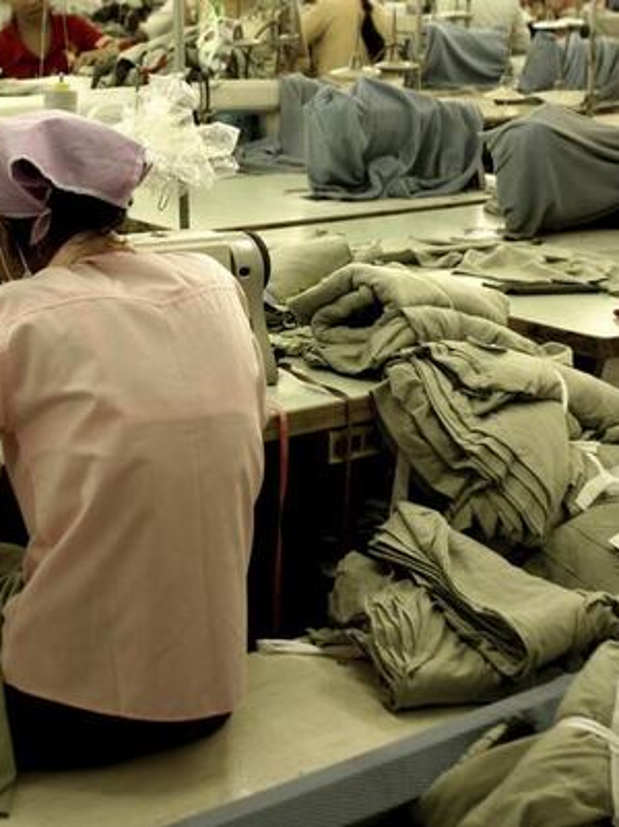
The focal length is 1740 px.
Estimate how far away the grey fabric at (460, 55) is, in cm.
722.7
